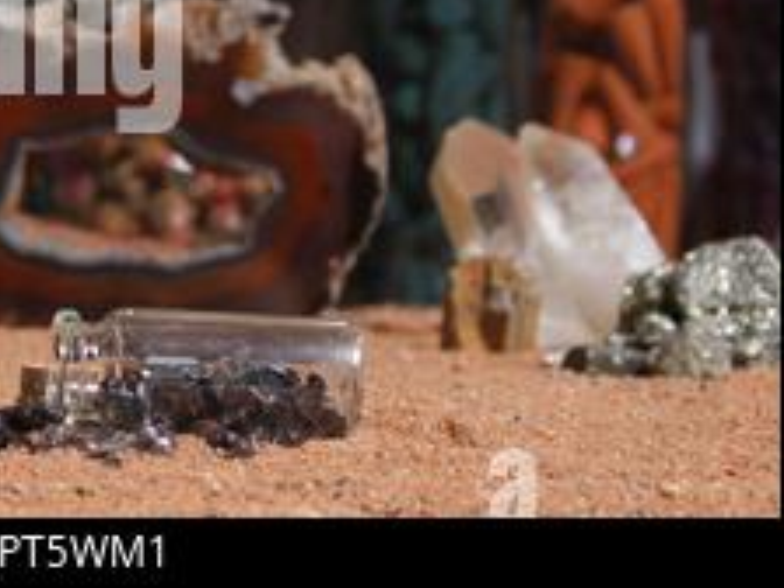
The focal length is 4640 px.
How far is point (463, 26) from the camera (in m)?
0.984
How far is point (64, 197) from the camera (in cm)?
94.7
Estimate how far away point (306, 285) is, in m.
0.932
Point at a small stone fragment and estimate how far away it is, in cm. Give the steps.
Pixel: (544, 222)
Endpoints: (449, 131), (617, 295)
Size in the image = sqrt((617 - 449)**2 + (295 - 131)**2) = 235 px
Real size ~ 4.7 cm
Distance = focal length * real size / size in the image = 4640 * 4.7 / 235 = 92.8 cm
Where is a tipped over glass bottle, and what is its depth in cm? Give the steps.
Pixel: (204, 372)
Endpoints: (29, 369), (362, 376)
Size in the image = sqrt((362 - 29)**2 + (376 - 369)**2) = 333 px
Real size ~ 5.6 cm
Distance = focal length * real size / size in the image = 4640 * 5.6 / 333 = 78.0 cm
